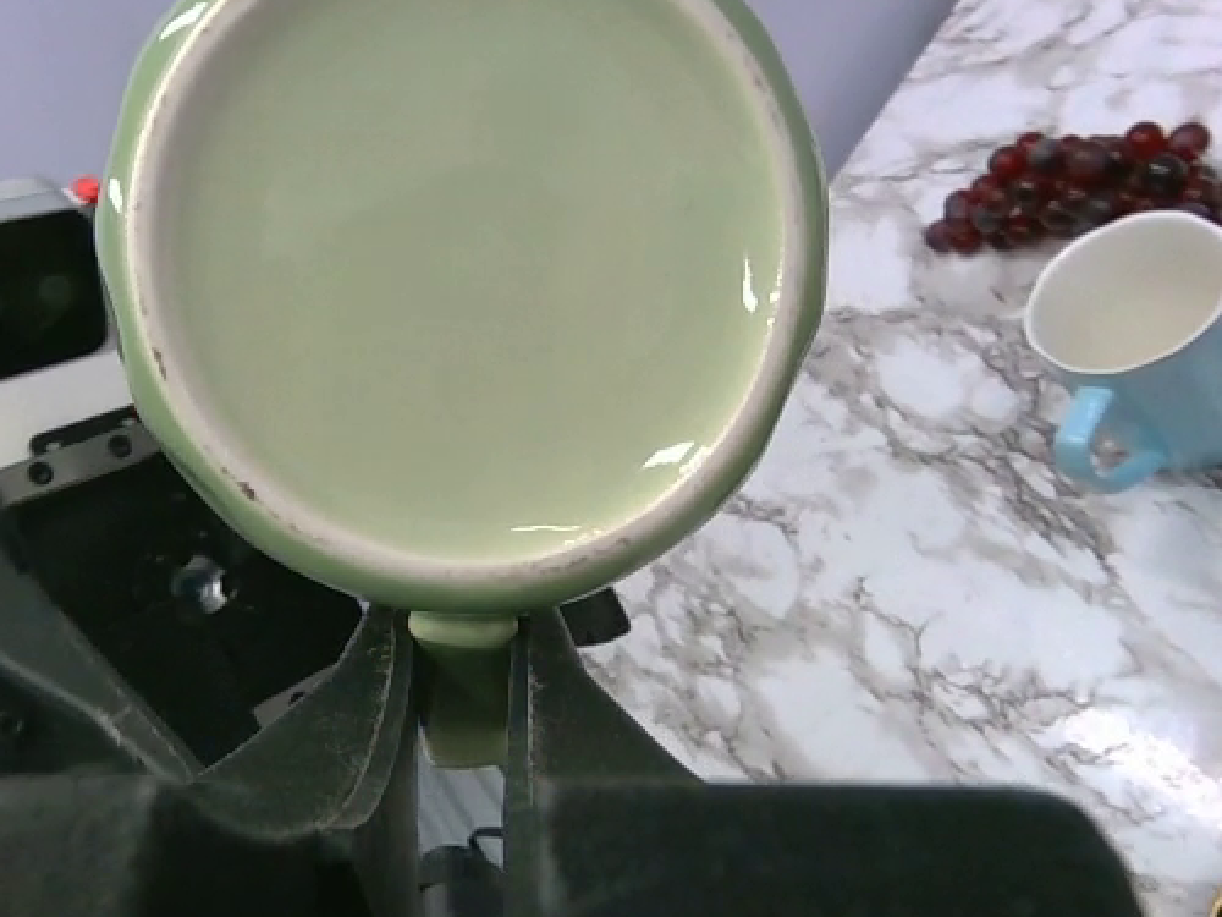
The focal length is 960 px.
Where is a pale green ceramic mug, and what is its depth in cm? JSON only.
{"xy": [463, 218], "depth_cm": 9.4}
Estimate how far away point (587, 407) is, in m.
0.098
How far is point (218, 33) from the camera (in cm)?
8.7
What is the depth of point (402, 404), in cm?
9.6
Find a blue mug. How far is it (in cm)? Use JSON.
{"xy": [1147, 316], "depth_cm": 42.6}
